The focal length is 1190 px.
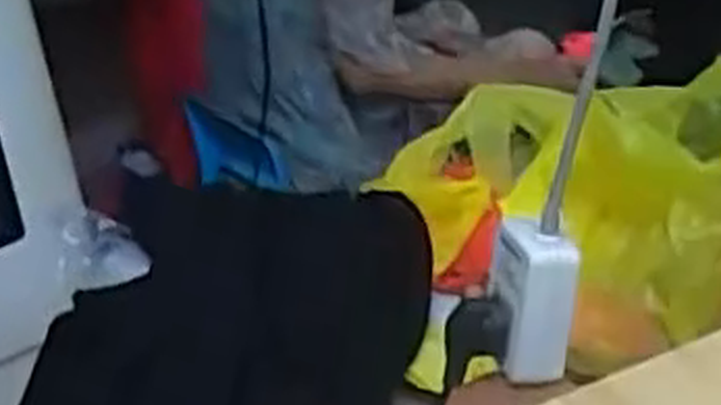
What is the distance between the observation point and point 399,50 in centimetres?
151.5

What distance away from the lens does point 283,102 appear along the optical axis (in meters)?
1.673

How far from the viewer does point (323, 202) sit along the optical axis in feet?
3.195

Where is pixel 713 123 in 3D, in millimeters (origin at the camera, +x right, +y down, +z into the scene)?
(265, -59, 873)

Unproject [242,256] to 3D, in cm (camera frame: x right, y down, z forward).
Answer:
(-9.4, 4.3, 98.4)

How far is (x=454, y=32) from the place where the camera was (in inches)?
71.79

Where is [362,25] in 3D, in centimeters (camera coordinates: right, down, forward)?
(0.3, -22.0, 148.8)

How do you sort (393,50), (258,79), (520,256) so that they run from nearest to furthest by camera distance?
(520,256) < (393,50) < (258,79)

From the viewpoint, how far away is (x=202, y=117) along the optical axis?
178.0 centimetres

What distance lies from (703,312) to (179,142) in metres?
1.668

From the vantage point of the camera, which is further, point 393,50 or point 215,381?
point 393,50

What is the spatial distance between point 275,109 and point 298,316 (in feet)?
2.538

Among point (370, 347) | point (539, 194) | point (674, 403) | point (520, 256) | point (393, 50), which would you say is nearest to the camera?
point (674, 403)

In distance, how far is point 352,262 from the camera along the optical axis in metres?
0.947

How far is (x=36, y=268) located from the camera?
129.8 cm

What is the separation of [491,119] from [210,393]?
33.9 centimetres

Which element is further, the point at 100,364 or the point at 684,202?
the point at 100,364

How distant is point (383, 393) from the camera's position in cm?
91.4

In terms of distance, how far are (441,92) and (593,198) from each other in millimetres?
557

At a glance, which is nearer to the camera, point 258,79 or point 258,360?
point 258,360

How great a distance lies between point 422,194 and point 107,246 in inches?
11.64

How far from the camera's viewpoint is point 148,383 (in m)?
0.960

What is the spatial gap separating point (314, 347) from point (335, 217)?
0.105m
